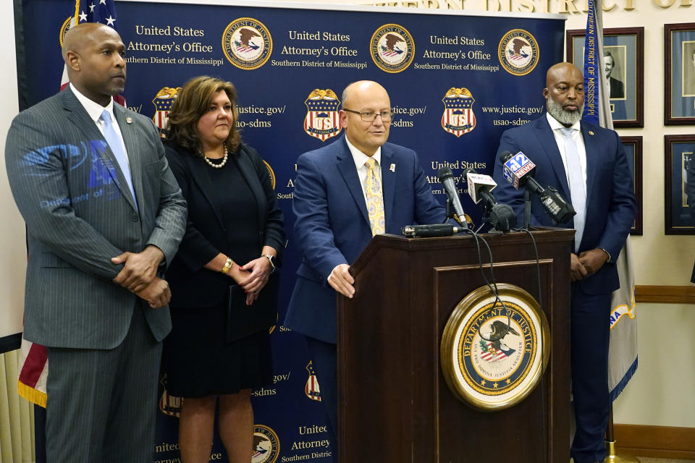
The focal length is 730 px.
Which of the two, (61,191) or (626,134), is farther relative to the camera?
(626,134)

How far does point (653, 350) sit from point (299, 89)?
2.51m

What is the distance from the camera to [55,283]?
2.47 metres

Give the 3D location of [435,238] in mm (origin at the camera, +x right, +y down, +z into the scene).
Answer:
(245, 19, 2023)

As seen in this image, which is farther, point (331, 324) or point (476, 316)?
point (331, 324)

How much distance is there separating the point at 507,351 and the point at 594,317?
5.25 ft

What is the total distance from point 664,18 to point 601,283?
1.62 m

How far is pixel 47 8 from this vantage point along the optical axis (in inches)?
127

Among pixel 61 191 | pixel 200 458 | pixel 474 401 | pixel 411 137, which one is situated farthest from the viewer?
pixel 411 137

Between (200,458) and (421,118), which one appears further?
(421,118)

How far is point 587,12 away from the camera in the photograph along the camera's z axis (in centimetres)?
407

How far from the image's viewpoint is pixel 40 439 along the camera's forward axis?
123 inches

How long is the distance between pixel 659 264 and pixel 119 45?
10.2ft

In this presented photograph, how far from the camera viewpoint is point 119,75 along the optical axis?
8.75 ft

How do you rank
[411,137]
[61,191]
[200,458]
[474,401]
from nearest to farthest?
1. [474,401]
2. [61,191]
3. [200,458]
4. [411,137]

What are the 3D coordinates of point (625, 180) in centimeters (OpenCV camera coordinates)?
(137, -25, 358)

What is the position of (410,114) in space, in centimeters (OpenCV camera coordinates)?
(33, -61, 380)

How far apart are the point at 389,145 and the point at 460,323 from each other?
1079mm

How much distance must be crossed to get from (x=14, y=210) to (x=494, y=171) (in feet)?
7.39

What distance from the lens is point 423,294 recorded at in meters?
2.03

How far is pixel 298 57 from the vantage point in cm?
361

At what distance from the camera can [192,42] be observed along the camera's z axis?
345 centimetres

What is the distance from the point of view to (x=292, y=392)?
3.68 meters
